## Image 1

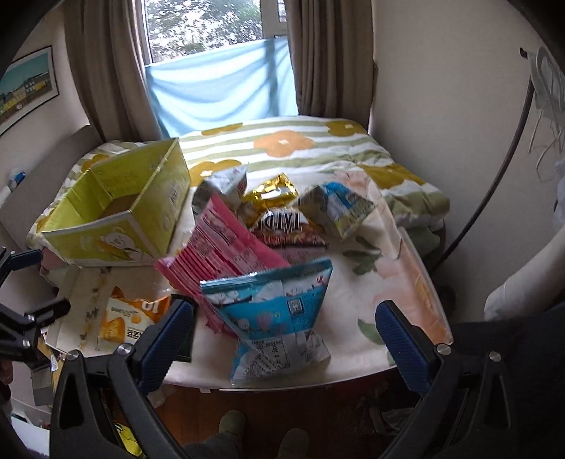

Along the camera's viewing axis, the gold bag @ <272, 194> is 0.369 metres out.
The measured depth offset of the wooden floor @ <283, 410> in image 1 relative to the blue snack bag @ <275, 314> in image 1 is 0.534 metres.
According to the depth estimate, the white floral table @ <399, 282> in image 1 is 0.283 metres from the camera.
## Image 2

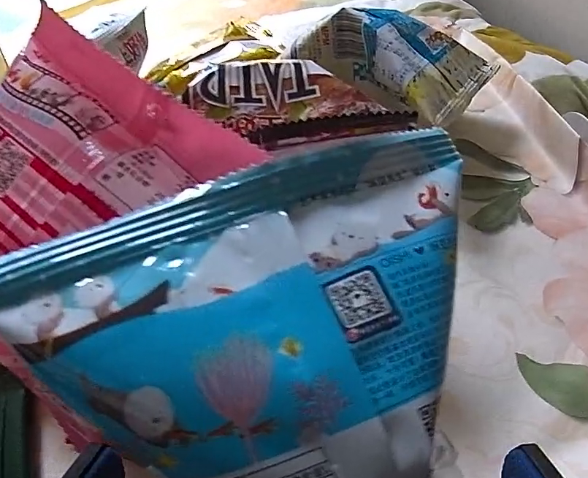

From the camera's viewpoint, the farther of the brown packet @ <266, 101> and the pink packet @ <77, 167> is the brown packet.
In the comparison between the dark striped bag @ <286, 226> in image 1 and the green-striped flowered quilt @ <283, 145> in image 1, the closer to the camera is the dark striped bag.
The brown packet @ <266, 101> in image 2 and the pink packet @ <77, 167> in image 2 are 0.081 metres apart.
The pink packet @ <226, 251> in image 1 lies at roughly 0.218 metres from the camera.
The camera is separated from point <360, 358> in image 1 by 0.221 metres.
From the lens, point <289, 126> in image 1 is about 1.117 metres away.
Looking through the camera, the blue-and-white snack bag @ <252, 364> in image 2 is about 0.083 metres away.
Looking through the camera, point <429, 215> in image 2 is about 0.103 metres away.
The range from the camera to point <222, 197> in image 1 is 0.294 metres.
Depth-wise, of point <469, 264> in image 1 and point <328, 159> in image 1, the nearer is point <469, 264> in image 1.
